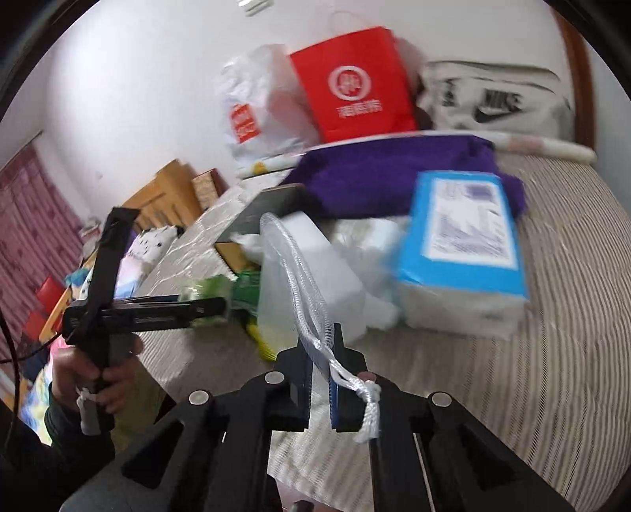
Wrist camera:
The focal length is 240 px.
**Identify whichever of the point at x=461, y=138 and the point at x=232, y=403 lies farther from the camera.**
point at x=461, y=138

**Now find how far the point at x=159, y=321 is from the point at x=221, y=157. Answer in centimetres.**
86.0

**Which has the larger depth value, the point at x=400, y=268 or the point at x=221, y=157?**
point at x=221, y=157

**Estimate depth: the point at x=402, y=127. Answer in centimetres.**
44.7

**Which of the point at x=165, y=342 and the point at x=159, y=321 is the camera farther from?**
point at x=165, y=342

**How far do you reckon the point at x=402, y=127 is from the point at x=165, y=342 (centimetres)?**
59.9

**Using depth, how far is the point at x=461, y=138 from the point at x=400, y=268 (centimetres)?**
34.8

